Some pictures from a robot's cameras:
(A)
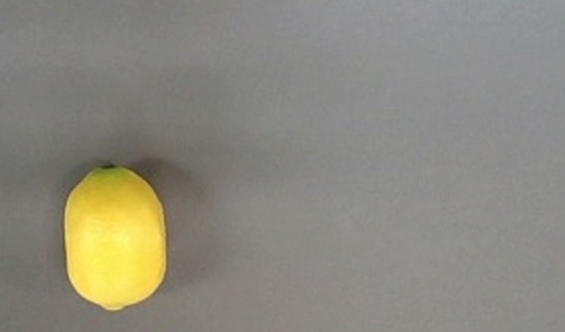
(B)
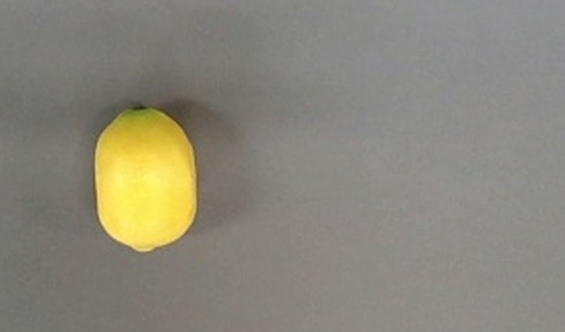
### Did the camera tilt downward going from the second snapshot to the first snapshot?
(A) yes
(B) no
(B) no

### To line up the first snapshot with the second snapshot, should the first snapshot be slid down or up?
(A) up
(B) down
(A) up

